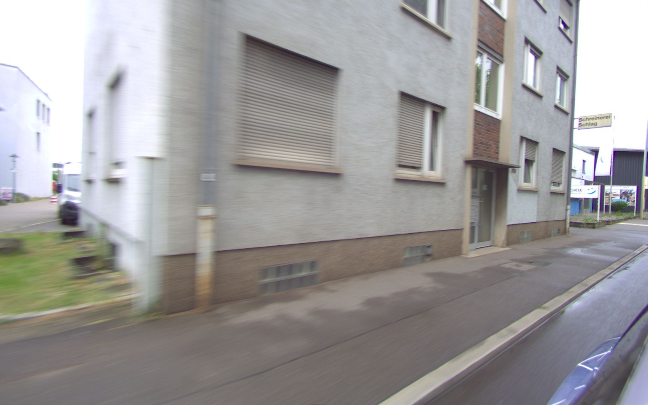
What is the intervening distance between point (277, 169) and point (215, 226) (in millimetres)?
1119

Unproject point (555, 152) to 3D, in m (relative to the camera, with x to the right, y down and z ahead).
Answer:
(8.55, -1.63, 12.17)

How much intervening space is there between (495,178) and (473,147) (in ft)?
6.80

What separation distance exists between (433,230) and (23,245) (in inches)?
338

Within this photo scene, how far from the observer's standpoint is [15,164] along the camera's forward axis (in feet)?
82.9

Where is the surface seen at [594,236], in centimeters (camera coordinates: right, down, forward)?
(1044, 139, 1272)

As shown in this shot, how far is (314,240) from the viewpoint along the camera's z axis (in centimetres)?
507

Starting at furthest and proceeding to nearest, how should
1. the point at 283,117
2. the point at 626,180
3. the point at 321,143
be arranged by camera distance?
1. the point at 626,180
2. the point at 321,143
3. the point at 283,117

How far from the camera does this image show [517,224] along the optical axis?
10.3 m

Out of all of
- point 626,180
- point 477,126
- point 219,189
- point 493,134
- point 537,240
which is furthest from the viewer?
point 626,180

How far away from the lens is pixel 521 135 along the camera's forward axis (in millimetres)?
10146

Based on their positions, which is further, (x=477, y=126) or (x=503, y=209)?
(x=503, y=209)

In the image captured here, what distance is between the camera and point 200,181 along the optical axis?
12.8ft

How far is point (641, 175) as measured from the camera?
29621 mm

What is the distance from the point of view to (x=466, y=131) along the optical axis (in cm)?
799

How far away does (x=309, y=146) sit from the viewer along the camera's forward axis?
5.07 m

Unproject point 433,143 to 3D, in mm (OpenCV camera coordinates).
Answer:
(2545, -1186, 7482)

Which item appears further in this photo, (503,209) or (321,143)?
(503,209)

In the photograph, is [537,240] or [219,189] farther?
[537,240]

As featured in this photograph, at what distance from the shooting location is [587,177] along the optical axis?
86.9 ft

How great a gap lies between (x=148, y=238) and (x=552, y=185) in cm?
1339

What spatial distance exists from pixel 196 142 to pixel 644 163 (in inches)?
1559

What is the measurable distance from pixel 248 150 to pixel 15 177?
99.8 ft
